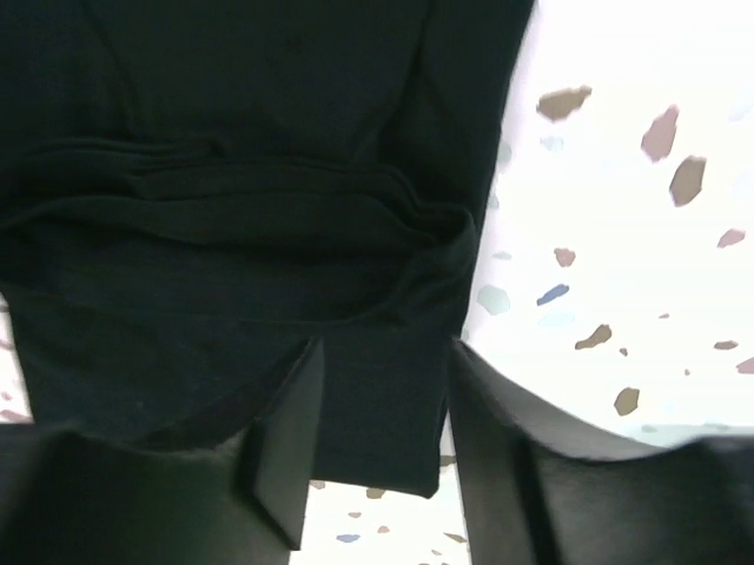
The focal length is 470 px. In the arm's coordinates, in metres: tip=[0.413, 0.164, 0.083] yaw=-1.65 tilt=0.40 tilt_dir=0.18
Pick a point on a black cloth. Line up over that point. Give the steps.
Black cloth: at (239, 179)
Spot straight below the gripper: (398, 270)
Error right in the image ≈ -0.065 m
Error up in the image ≈ 0.038 m
Image right, in the arm's axes = (cos(yaw), sin(yaw)) = (cos(-1.65), sin(-1.65)) = (-0.079, -0.997)
Image up, in the arm's axes = (-sin(yaw), cos(yaw)) = (0.997, -0.079)
Move = error right × image right + error up × image up = -0.065 × (-0.079, -0.997) + 0.038 × (0.997, -0.079) = (0.043, 0.062) m
Target = tip + move = (0.413, 0.164) + (0.043, 0.062) = (0.456, 0.226) m
Distance to move = √(0.043² + 0.062²) = 0.075 m
Lined up to begin with (within 0.02 m)? 0.075 ≥ 0.02, so no
